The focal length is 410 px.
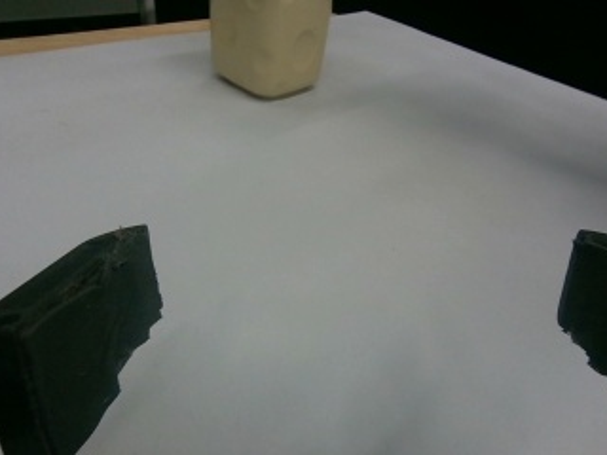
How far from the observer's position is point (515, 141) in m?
0.370

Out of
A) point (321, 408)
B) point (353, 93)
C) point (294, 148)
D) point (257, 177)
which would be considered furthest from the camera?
point (353, 93)

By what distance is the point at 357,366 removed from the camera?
6.93 inches

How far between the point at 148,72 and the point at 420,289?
12.12 inches

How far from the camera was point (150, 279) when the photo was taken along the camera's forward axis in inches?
3.39

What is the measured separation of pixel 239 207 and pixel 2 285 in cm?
11.9

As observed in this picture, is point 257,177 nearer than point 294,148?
Yes

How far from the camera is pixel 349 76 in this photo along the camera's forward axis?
1.427 feet

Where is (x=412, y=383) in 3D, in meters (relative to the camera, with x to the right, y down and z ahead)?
(0.046, 0.067, 0.173)

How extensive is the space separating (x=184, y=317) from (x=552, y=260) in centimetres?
21.7

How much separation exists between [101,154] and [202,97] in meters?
0.111

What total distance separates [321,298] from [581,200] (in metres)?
0.237

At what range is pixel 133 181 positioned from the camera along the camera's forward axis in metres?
0.252

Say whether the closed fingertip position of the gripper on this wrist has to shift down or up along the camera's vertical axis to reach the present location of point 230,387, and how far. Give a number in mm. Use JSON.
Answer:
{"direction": "down", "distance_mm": 55}

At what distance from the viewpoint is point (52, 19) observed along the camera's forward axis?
5.048 feet

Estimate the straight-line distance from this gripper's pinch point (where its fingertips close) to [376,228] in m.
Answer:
0.139

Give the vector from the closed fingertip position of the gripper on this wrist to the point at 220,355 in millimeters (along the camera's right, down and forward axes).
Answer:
(-48, 46, 59)

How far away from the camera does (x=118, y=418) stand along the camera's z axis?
0.149 meters

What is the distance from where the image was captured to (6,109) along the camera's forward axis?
0.295 metres

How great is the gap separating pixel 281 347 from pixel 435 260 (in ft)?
0.350

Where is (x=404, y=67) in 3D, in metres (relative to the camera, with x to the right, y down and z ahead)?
(0.119, -0.189, 0.480)

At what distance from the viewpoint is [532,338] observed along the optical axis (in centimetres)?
20.0

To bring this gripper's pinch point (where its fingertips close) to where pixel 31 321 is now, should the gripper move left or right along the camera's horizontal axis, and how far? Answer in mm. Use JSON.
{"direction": "left", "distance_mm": 51}

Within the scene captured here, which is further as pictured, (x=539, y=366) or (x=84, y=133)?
(x=84, y=133)

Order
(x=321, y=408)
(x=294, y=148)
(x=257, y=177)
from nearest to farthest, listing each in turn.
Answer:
(x=321, y=408) < (x=257, y=177) < (x=294, y=148)

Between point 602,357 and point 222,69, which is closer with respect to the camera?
point 602,357

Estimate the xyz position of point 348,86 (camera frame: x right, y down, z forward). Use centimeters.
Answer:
(4.5, -14.2, 41.3)
